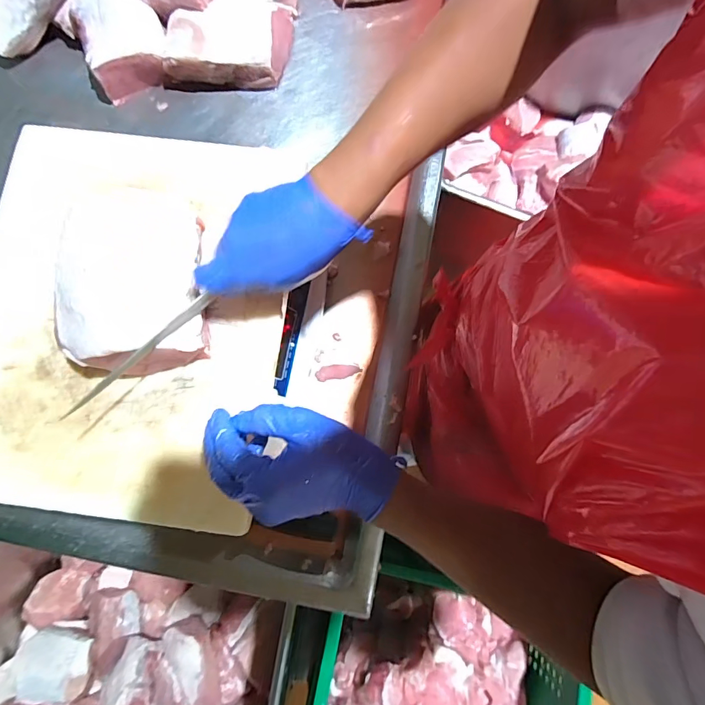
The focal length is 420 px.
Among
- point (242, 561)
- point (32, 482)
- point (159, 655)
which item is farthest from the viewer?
point (159, 655)

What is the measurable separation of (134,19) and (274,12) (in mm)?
215

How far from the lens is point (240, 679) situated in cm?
89.5

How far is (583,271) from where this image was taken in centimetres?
20.2

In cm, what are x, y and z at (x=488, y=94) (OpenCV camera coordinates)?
(9.9, -18.7, 30.8)

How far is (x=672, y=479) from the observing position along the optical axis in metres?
0.147

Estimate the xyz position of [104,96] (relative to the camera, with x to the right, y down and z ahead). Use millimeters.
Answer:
(-402, -413, 687)

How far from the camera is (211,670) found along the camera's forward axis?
2.868 ft

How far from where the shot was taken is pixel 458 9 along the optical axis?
29.4cm

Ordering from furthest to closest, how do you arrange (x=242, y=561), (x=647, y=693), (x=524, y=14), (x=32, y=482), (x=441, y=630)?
(x=441, y=630) → (x=242, y=561) → (x=32, y=482) → (x=524, y=14) → (x=647, y=693)

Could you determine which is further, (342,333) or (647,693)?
(342,333)

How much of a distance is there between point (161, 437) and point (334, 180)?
0.900ft

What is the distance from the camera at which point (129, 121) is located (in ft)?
2.182

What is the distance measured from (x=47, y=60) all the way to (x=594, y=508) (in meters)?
0.976

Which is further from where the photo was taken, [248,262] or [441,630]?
[441,630]

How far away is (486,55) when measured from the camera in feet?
0.973

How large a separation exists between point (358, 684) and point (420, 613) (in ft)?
0.475

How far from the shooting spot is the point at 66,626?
3.113ft

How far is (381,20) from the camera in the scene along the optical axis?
0.742 m

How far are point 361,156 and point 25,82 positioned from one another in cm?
72.9

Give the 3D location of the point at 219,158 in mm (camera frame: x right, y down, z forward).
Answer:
(-139, -202, 442)

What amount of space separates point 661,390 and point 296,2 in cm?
84.1

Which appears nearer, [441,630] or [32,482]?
[32,482]
